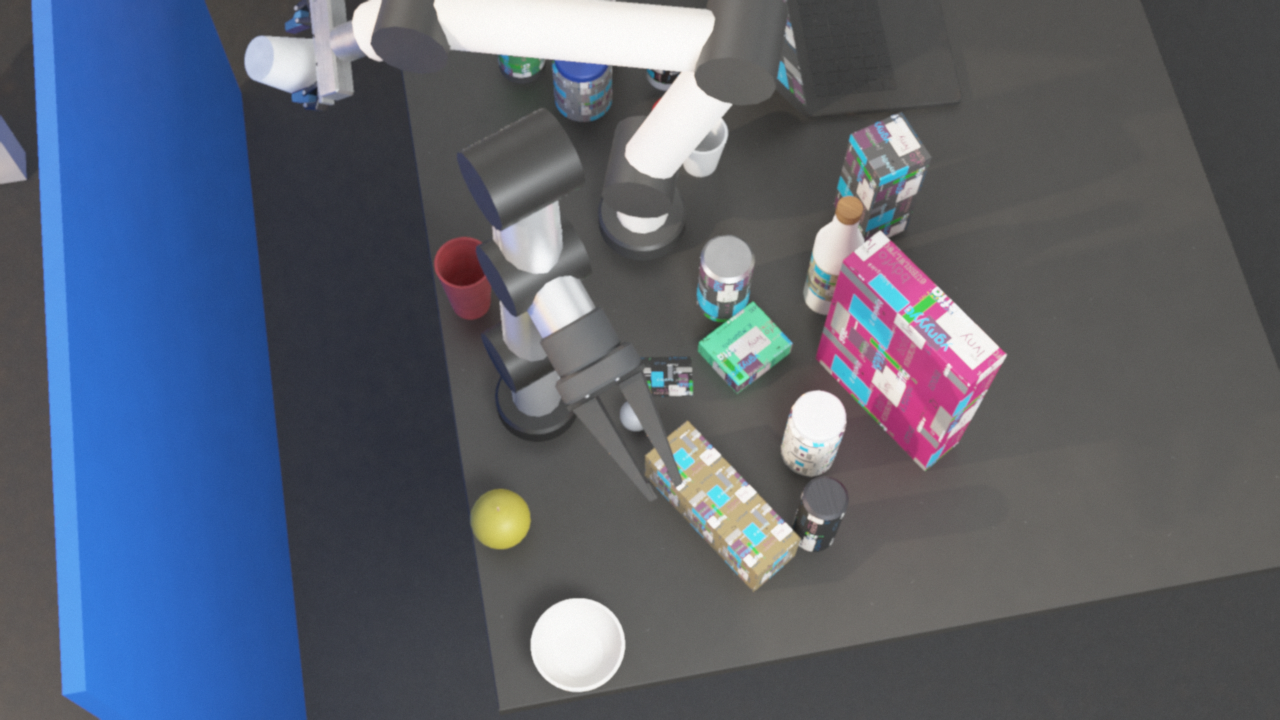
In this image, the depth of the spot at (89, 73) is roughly one hundred eighty-one centimetres.
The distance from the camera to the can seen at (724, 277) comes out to one hundred ninety-four centimetres.
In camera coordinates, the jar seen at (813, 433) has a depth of one hundred eighty-five centimetres.
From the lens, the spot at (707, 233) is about two hundred ten centimetres away.
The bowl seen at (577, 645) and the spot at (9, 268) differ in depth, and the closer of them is the bowl seen at (577, 645).
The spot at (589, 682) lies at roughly one hundred eighty-five centimetres from the camera.
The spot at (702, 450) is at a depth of one hundred ninety centimetres.
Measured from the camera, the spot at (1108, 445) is one hundred ninety-nine centimetres away.
